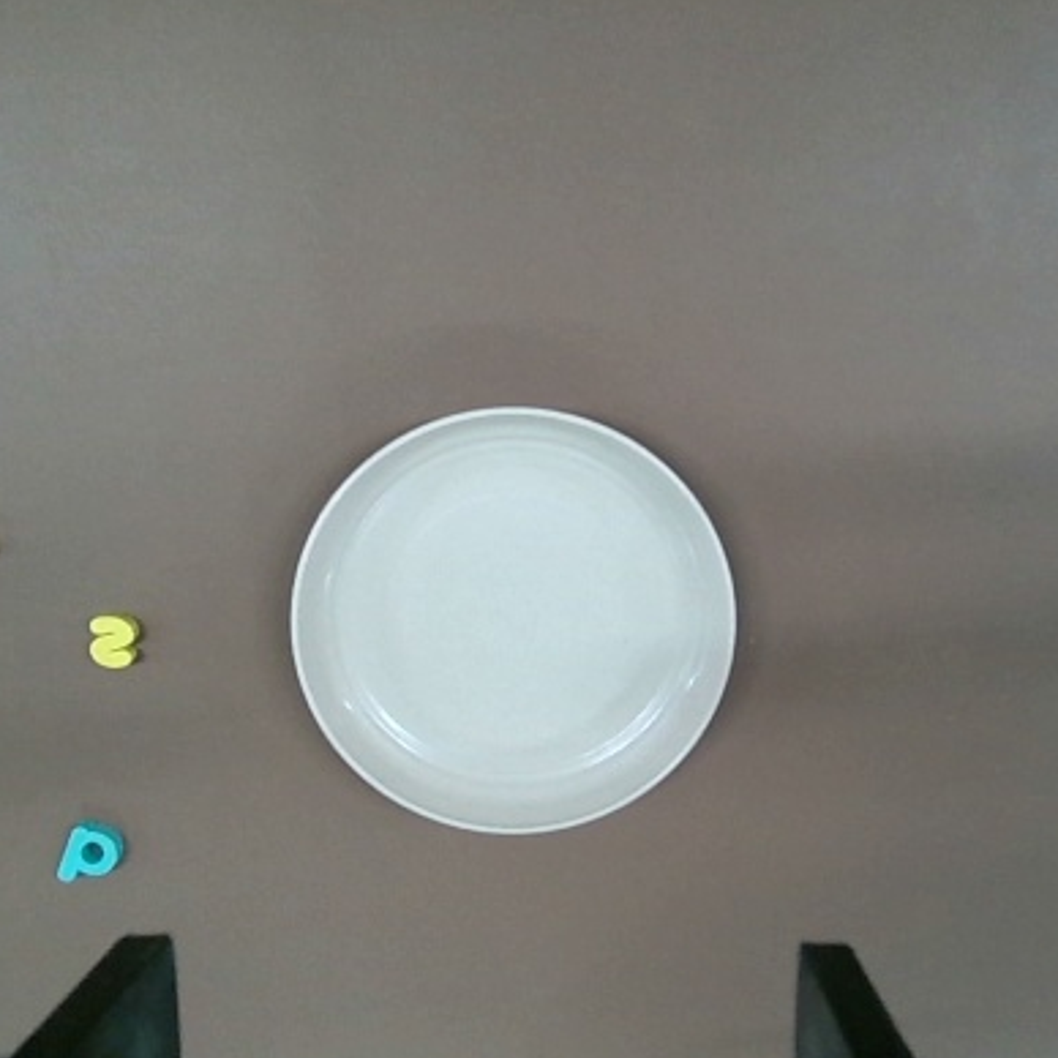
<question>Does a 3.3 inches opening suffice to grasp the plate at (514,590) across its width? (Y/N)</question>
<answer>N</answer>
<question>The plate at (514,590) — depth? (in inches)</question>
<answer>~19.2 inches</answer>
